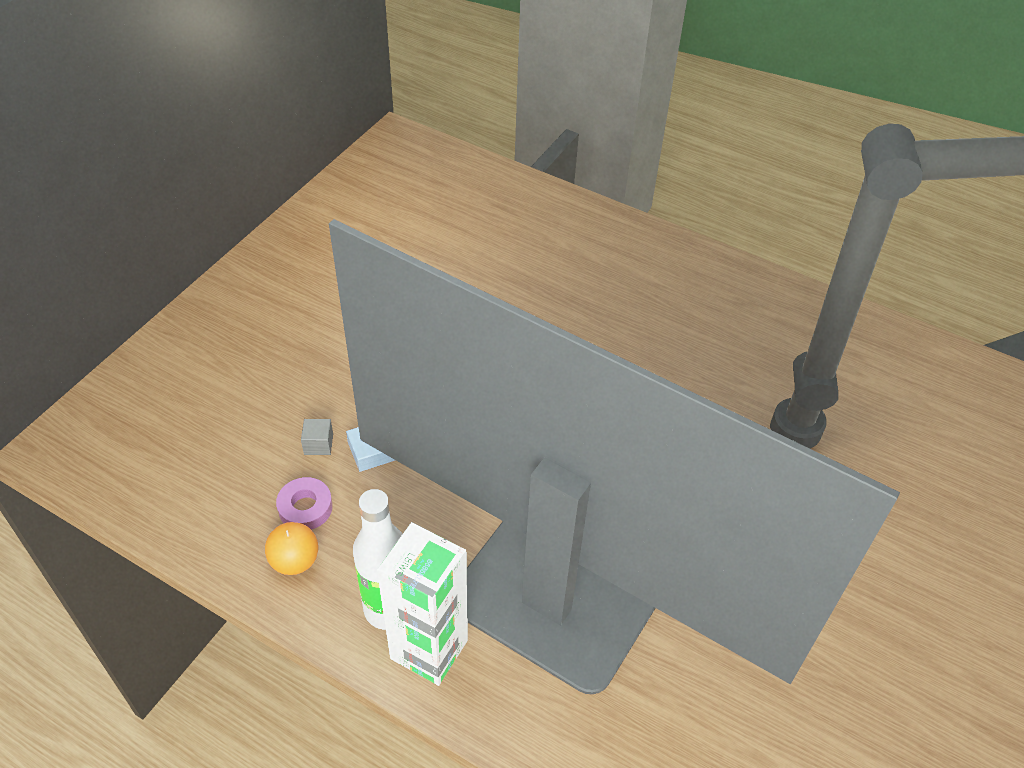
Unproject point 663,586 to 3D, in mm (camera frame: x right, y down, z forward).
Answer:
(159, 213, 1069)

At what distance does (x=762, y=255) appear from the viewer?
9.518 feet

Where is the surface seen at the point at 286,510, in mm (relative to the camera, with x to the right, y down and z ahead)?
(-286, 160, 1288)

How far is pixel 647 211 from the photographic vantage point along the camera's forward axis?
2996 millimetres

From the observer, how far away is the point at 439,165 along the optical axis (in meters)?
1.77

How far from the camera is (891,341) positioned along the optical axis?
5.018 feet

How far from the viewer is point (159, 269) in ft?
4.88

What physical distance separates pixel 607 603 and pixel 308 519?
38.7 centimetres

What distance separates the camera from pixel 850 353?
1512mm

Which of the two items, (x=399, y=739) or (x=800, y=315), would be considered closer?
(x=800, y=315)

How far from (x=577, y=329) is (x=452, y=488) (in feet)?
1.41

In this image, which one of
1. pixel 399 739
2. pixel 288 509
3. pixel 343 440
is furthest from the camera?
pixel 399 739

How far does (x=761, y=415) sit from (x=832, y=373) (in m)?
0.16

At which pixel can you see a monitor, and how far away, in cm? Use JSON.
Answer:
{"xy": [599, 479], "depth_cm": 100.4}

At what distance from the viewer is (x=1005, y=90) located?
3.23 meters

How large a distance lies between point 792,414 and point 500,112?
2182mm

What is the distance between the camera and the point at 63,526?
1.54 meters

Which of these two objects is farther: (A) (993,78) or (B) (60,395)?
(A) (993,78)
